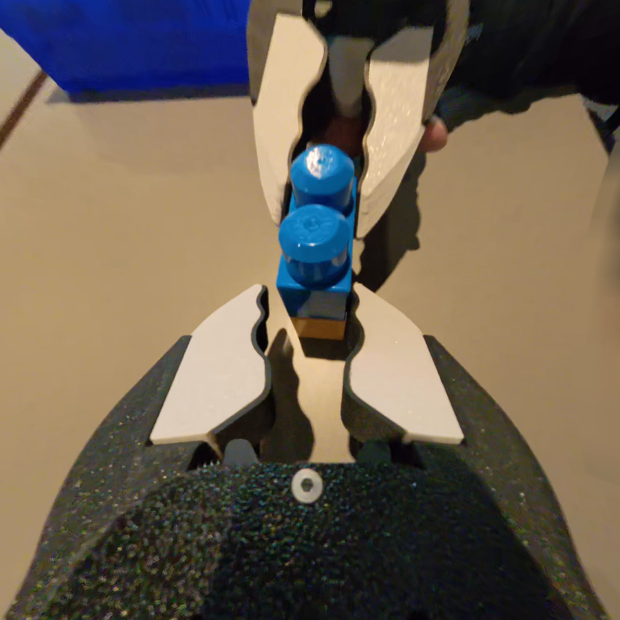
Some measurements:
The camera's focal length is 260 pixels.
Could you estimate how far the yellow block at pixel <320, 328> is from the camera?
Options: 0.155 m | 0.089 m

0.155 m

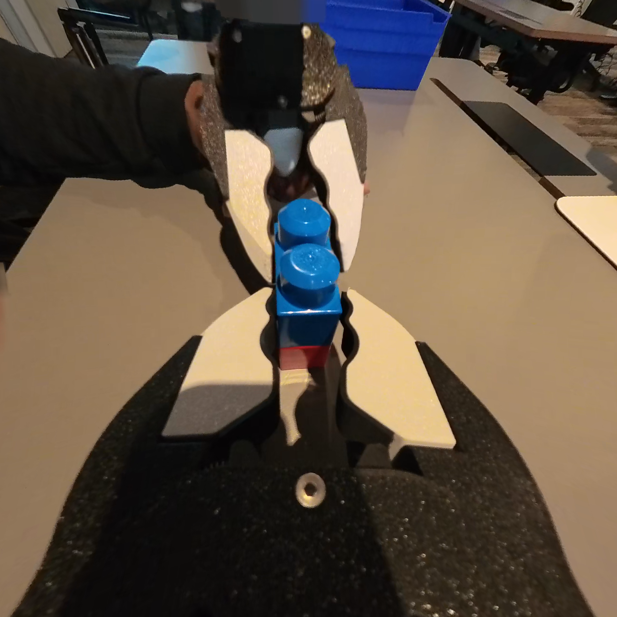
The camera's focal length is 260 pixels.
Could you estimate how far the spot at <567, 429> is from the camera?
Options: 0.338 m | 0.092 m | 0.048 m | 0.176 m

0.176 m

